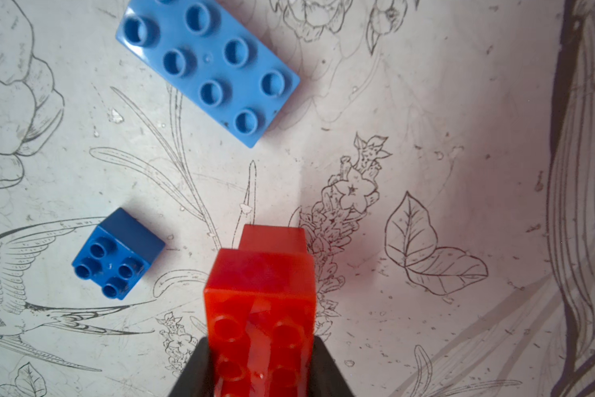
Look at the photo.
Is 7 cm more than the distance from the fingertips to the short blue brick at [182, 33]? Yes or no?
no
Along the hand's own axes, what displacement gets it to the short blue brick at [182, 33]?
2.9 cm left; 9.4 cm up; 4.9 cm forward
